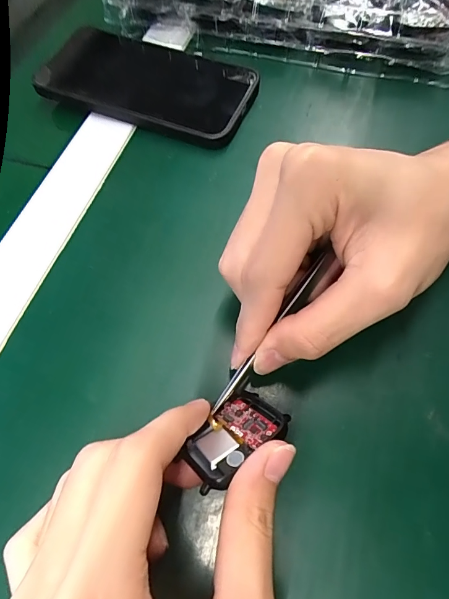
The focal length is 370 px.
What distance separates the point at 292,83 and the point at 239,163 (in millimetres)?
101

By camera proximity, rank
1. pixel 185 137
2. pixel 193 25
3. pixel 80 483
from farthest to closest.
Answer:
1. pixel 193 25
2. pixel 185 137
3. pixel 80 483

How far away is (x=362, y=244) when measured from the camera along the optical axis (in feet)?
0.506

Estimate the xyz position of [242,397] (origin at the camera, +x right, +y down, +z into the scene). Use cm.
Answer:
(0.9, 4.8, 18.3)

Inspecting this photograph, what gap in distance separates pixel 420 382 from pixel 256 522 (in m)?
0.110

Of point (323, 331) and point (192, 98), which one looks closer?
point (323, 331)

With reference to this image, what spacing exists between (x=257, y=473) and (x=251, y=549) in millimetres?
24

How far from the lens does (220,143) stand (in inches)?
10.10

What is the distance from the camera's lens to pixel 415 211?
150mm

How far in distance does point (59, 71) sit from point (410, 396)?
328 mm

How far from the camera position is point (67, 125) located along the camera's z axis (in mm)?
306

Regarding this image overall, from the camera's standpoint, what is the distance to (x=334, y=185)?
0.468ft

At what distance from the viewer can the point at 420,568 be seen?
151 mm

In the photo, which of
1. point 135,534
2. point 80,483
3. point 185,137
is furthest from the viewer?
point 185,137

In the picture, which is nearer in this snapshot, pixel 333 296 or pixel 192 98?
pixel 333 296

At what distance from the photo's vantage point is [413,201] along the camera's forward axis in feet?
0.495

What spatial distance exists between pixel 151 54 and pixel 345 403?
0.983ft

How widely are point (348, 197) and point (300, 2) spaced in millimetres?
227

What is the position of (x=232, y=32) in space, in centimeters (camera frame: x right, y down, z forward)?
(0.7, -21.6, 30.0)

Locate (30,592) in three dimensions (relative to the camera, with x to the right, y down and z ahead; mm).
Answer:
(-57, 85, 108)

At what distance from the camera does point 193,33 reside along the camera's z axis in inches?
12.13

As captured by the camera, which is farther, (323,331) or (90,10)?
(90,10)

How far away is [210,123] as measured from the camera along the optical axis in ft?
0.836
